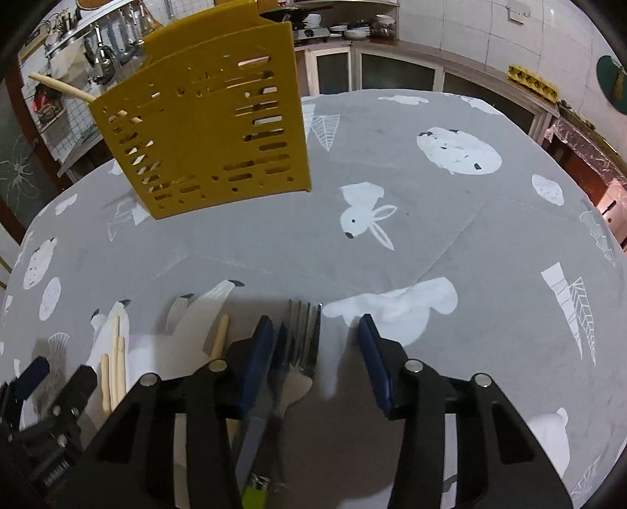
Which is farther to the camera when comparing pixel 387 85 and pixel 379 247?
pixel 387 85

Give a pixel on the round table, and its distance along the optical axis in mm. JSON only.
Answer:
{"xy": [490, 219], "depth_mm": 154}

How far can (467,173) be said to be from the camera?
0.18 meters

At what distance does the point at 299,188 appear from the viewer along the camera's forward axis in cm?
18.4

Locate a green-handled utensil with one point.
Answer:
(254, 493)

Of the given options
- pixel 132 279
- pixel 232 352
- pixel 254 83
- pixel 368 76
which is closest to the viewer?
pixel 232 352

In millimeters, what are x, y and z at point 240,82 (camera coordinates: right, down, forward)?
(-44, -104, 111)

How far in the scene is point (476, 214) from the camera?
0.16 m

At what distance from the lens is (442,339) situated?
112 millimetres

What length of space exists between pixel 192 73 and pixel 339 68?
1324 millimetres

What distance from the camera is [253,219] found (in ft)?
0.56

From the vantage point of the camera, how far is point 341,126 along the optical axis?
0.24m

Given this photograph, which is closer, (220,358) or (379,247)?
(220,358)

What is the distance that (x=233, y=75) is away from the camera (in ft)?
0.35

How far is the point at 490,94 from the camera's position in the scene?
63.7 cm

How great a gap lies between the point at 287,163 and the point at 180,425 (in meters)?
0.18

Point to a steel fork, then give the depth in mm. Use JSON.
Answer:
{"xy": [299, 344], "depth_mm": 119}

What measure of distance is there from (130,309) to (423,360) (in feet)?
0.64

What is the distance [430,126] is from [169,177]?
0.923 feet

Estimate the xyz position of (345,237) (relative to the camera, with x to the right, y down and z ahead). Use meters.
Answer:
(0.020, -0.013, 0.155)
